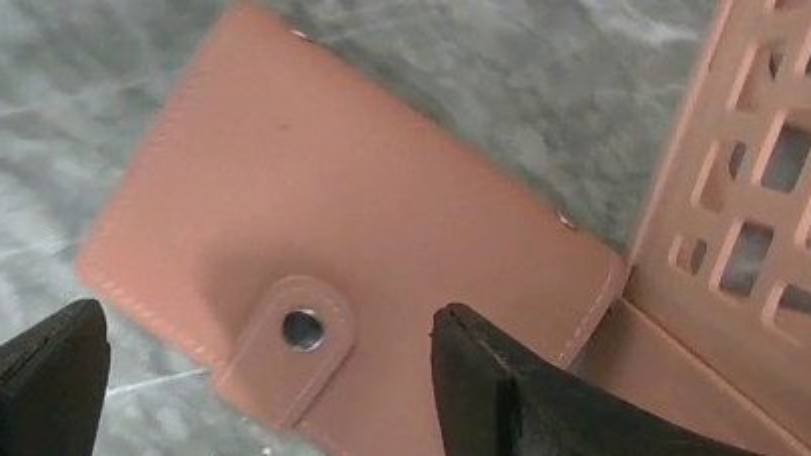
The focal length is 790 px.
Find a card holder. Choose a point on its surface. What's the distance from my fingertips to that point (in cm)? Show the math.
Where the fingertips would meet: at (281, 308), depth: about 14.9 cm
Card holder: at (290, 225), depth: about 17.2 cm
Forward = object depth - fingertip depth = 17.2 - 14.9 = 2.3 cm
Right of the fingertips: about 0.1 cm
Down from the fingertips: about -1.5 cm
Total distance = sqrt(forward^2 + right^2 + down^2) = sqrt(2.3^2 + 0.1^2 + (-1.5)^2) = 2.7 cm
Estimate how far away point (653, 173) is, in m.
0.184
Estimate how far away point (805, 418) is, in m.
0.110
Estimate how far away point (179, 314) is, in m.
0.179
